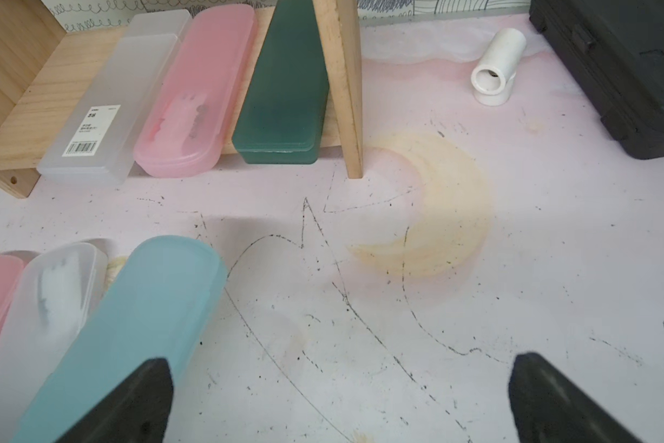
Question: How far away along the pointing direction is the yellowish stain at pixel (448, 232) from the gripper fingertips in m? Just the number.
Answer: 0.202

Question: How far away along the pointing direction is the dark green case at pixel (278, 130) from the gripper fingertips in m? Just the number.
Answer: 0.216

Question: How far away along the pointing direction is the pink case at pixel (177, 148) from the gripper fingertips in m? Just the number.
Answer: 0.220

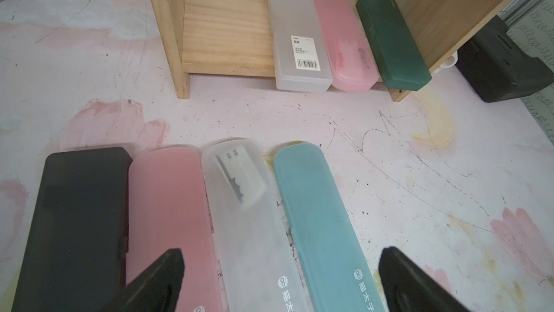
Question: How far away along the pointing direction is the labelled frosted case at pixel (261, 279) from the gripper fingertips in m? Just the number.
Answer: 0.075

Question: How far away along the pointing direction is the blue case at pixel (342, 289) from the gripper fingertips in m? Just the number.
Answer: 0.076

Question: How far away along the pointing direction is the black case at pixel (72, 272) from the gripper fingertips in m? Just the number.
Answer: 0.050

